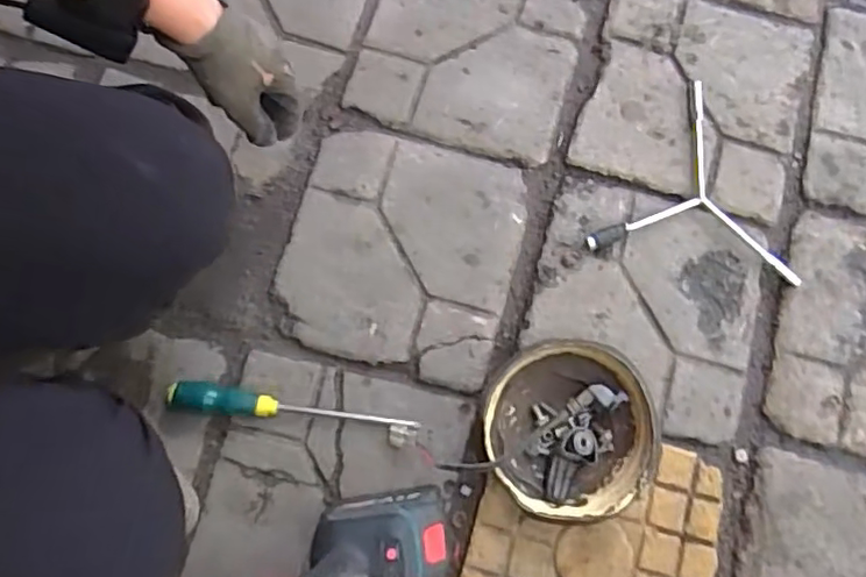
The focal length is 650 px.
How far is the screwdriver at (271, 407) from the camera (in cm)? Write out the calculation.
Opposite edges: (165, 397), (419, 423)
Real size across the line of sight ≈ 26.0 cm
Size in the image = √((419 − 165)² + (423 − 397)²) = 255 px
Distance = focal length × real size ÷ size in the image = 650 × 26.0 ÷ 255 = 66.3 cm
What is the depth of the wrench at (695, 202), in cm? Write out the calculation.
Opposite edges: (690, 81), (799, 287)
Real size across the line of sight ≈ 26.3 cm
Size in the image = √((799 − 690)² + (287 − 81)²) = 233 px
Distance = focal length × real size ÷ size in the image = 650 × 26.3 ÷ 233 = 73.4 cm
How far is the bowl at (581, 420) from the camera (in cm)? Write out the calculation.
Opposite edges: (569, 339), (569, 522)
Real size across the line of sight ≈ 18.6 cm
Size in the image = 522 − 339 = 183 px
Distance = focal length × real size ÷ size in the image = 650 × 18.6 ÷ 183 = 66.1 cm
